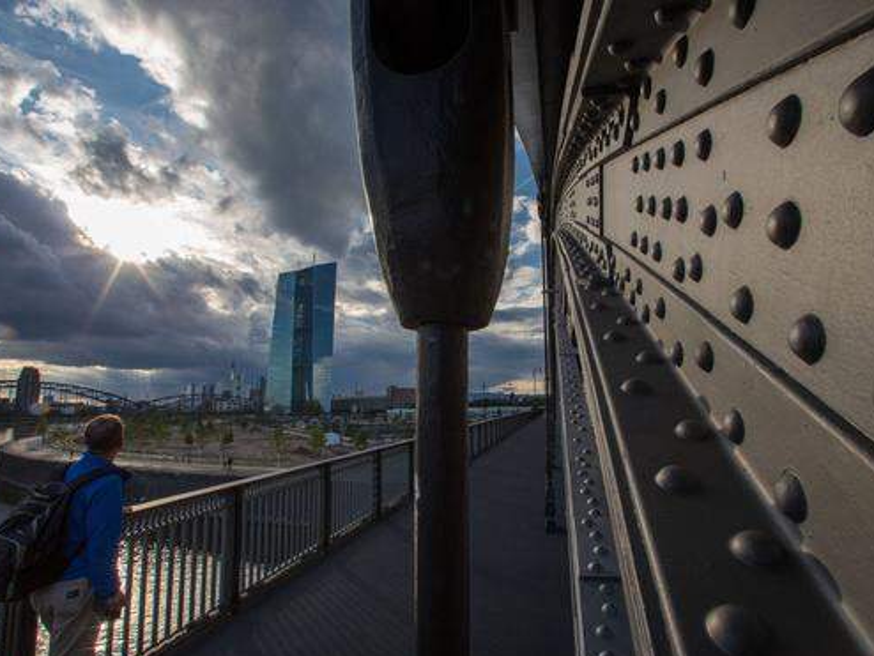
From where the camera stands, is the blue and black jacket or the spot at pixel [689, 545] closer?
It's the spot at pixel [689, 545].
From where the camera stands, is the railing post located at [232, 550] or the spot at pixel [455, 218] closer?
It's the spot at pixel [455, 218].
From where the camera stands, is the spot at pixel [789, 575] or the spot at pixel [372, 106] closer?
It's the spot at pixel [789, 575].
